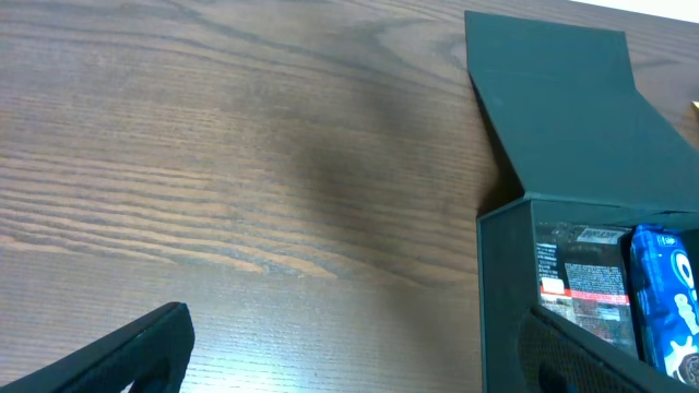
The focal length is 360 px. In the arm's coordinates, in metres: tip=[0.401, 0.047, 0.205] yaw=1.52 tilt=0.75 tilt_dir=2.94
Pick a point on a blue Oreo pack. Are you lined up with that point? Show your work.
Blue Oreo pack: at (661, 269)
Spot straight below the gripper: (316, 308)
Error right in the picture ≈ 0.294 m
Error up in the picture ≈ 0.034 m
Picture right, in the arm's axes = (cos(yaw), sin(yaw)) = (cos(1.52), sin(1.52)) = (0.051, 0.999)
Picture up, in the arm's axes = (-sin(yaw), cos(yaw)) = (-0.999, 0.051)
Move = error right × picture right + error up × picture up = 0.294 × (0.051, 0.999) + 0.034 × (-0.999, 0.051) = (-0.019, 0.295) m
New position = tip + move = (0.401, 0.047) + (-0.019, 0.295) = (0.382, 0.342) m
Length of the move = √((-0.019)² + 0.295²) = 0.296 m
Lined up (within 0.02 m)? 0.296 ≥ 0.02, so no
